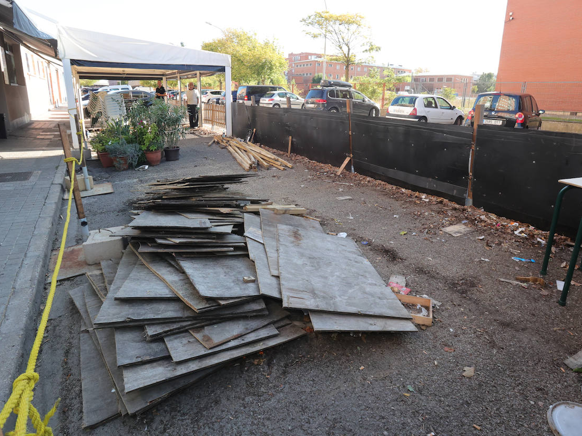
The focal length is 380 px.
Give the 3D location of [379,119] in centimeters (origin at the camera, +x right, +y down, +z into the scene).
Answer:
(204, -227, 871)

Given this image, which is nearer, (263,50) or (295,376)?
(295,376)

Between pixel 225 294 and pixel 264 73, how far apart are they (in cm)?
4709

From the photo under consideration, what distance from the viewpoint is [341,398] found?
8.88ft

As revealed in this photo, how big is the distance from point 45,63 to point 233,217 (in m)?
33.1

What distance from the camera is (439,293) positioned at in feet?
13.4

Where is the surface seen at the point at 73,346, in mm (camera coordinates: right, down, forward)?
(-1815, 1080, 3360)

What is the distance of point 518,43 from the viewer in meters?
23.5

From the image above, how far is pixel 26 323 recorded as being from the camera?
3373 mm

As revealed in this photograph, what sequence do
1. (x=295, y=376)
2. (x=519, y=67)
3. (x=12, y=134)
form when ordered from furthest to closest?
(x=519, y=67) > (x=12, y=134) > (x=295, y=376)

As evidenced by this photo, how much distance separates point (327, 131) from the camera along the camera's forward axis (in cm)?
1077

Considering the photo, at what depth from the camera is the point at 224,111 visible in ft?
60.0

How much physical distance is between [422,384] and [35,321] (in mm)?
3415

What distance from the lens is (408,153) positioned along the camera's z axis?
7.86 m

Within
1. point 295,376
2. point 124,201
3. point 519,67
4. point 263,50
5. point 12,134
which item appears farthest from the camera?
point 263,50

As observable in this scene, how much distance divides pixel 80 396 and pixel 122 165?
9.15 meters

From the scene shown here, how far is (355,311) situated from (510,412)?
4.33ft

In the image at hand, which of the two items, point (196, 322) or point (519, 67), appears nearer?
point (196, 322)

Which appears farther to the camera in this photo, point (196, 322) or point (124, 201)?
point (124, 201)

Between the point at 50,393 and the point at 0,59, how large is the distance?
54.7 feet

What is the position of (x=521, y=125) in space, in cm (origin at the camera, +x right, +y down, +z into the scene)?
(773, -309, 1236)

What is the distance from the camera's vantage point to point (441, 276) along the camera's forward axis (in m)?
4.47

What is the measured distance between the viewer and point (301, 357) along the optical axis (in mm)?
3128
